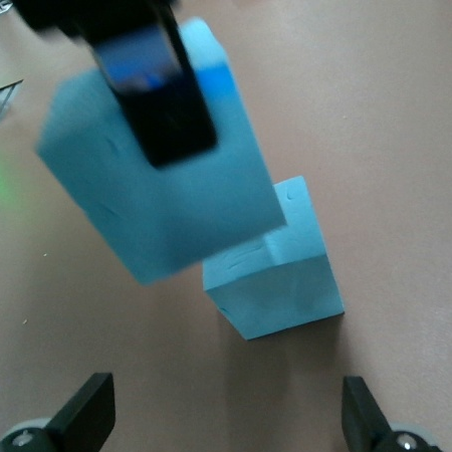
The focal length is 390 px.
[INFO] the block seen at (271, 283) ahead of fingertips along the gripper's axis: 35 mm.
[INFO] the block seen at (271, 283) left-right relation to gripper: Right.
